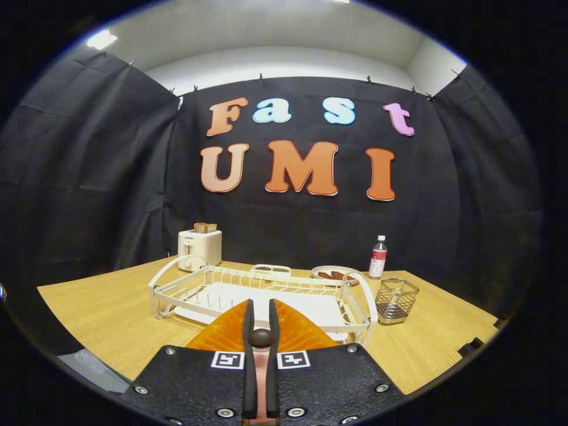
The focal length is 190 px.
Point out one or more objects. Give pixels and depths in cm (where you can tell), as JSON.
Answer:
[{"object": "small white dish", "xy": [270, 271]}, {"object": "pink spoon", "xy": [261, 362]}, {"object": "bottle", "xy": [378, 258], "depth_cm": 67.3}, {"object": "wire basket", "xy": [396, 301]}, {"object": "white wire dish rack", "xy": [184, 290]}, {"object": "white toaster", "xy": [199, 247], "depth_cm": 60.8}]

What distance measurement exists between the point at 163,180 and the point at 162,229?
1.130 ft

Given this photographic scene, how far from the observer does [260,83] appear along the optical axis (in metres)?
1.049

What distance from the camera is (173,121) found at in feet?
3.355

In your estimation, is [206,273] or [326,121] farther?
[326,121]

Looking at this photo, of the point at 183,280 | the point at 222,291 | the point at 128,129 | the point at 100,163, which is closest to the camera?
the point at 183,280

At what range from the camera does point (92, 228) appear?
20.94 inches

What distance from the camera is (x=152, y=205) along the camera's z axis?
90.0 cm

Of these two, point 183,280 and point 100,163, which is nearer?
point 183,280

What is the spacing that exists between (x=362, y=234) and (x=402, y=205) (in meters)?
0.282

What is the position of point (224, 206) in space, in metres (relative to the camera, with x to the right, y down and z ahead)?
(-0.312, -0.043, 0.987)

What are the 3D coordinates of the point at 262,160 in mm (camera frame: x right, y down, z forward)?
(-107, -316, 979)

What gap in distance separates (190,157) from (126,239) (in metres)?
0.670

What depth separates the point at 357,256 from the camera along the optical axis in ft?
2.840

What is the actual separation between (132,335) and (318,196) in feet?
2.983

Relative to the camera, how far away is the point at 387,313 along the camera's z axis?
32.1 centimetres

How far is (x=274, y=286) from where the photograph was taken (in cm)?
56.8

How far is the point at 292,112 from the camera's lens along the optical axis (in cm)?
98.9
